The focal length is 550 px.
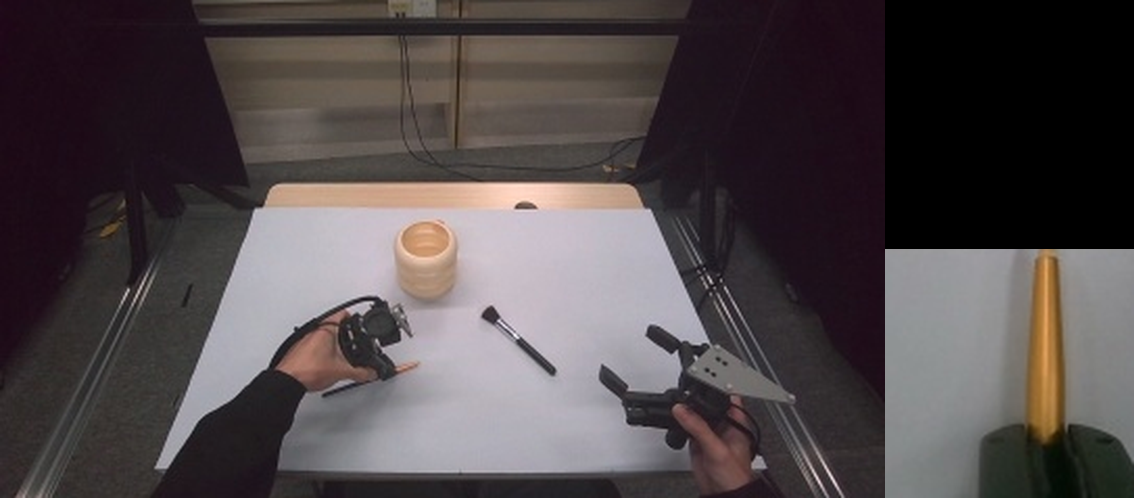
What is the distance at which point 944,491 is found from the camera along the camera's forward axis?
0.349 feet

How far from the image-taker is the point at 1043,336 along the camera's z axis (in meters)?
0.099

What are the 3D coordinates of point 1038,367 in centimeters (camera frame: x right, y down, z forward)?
(0.5, -0.1, 9.9)

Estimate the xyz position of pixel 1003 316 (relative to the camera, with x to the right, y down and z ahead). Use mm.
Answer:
(-1, -11, 111)

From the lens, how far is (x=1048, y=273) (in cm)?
10.8

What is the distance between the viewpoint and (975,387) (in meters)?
0.109

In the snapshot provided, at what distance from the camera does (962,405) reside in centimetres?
10.8

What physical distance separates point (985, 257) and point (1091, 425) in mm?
39

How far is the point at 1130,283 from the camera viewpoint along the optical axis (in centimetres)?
11.4

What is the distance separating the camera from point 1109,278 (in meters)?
0.114

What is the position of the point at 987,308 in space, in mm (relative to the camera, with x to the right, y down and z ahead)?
(-4, -12, 111)

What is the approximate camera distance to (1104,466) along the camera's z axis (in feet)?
0.267

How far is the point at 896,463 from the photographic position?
106 millimetres
